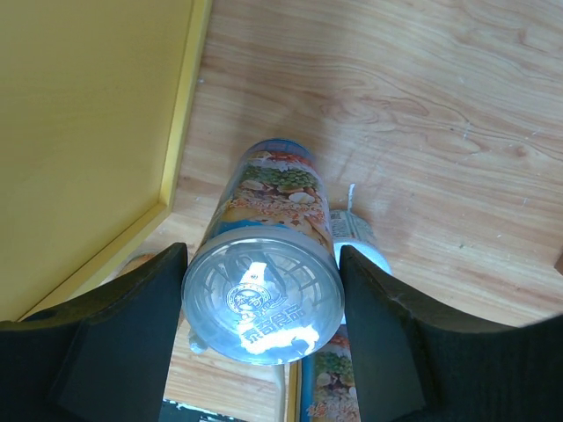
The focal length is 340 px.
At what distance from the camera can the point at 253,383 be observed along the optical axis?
377 mm

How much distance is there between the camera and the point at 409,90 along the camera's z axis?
25.8cm

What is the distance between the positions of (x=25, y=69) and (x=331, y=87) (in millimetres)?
200

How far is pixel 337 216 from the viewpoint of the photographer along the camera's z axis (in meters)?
0.280

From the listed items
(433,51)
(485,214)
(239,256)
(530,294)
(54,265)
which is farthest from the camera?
(530,294)

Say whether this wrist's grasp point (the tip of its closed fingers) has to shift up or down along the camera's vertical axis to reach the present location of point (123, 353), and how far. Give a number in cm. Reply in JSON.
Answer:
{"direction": "down", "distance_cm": 1.8}

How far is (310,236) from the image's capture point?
0.135 meters

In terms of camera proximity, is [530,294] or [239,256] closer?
[239,256]

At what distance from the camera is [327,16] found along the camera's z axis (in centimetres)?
24.5

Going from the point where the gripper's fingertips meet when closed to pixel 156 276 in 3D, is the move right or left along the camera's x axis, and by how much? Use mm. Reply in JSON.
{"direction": "left", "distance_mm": 33}

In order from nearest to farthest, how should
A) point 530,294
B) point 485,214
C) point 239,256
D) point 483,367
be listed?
1. point 483,367
2. point 239,256
3. point 485,214
4. point 530,294

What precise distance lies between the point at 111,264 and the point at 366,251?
0.166 meters

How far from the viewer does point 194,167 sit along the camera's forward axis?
0.294 meters

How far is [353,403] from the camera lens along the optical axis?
0.242 meters

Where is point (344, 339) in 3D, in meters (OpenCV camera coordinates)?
(0.058, 0.117, 0.305)

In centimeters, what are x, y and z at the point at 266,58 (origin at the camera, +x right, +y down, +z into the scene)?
(-0.9, -11.4, 25.8)

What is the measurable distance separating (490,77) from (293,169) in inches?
6.86

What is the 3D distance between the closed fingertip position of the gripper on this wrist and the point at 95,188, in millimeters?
100

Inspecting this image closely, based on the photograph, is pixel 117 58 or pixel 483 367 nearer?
pixel 483 367

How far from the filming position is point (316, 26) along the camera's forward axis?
0.814 ft

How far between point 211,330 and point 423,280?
243mm

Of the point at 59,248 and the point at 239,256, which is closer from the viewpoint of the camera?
the point at 239,256

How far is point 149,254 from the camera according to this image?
32.7 centimetres

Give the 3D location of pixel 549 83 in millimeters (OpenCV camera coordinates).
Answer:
(198, -92, 248)

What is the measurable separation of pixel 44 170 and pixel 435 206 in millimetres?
273

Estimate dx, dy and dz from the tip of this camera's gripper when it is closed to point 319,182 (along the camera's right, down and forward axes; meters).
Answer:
(0.031, -0.035, 0.054)

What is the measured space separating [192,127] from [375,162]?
0.153m
